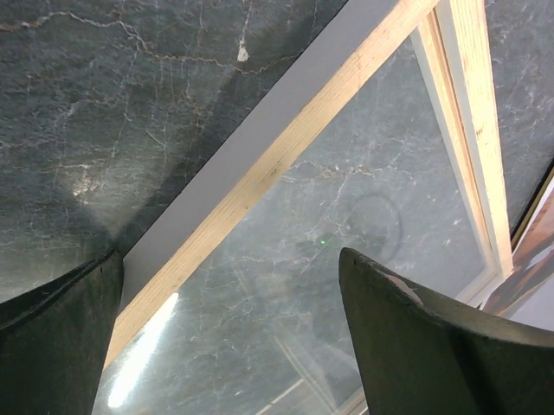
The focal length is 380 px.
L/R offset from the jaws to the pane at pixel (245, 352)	1.0 cm to the right
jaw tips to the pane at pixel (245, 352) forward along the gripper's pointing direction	0.7 cm
